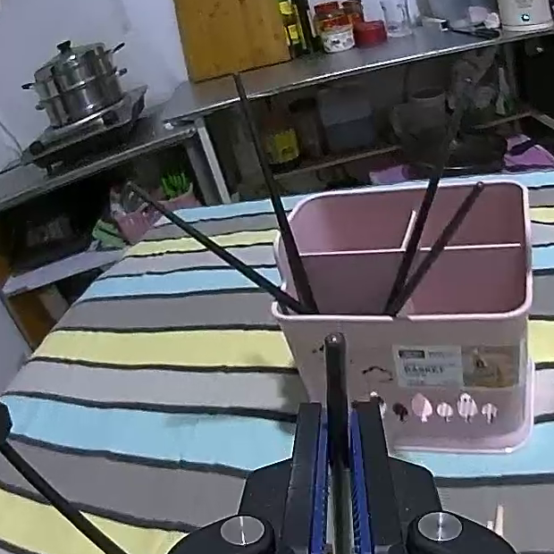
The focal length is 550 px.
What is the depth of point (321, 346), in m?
0.313
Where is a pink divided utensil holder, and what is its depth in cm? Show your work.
Location: (448, 366)
Edges: (276, 319), (527, 315)
Size in the image = √((527 - 276)² + (319 - 315)²) = 251 px
Physical size ≈ 13.6 cm
Depth = focal length · physical size / size in the image = 550 · 13.6 / 251 = 29.8 cm
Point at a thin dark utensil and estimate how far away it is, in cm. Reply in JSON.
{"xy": [442, 241], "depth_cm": 30.6}
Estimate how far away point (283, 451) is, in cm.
36.1
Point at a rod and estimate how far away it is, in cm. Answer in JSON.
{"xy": [283, 225], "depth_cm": 32.6}
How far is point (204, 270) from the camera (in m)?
0.589
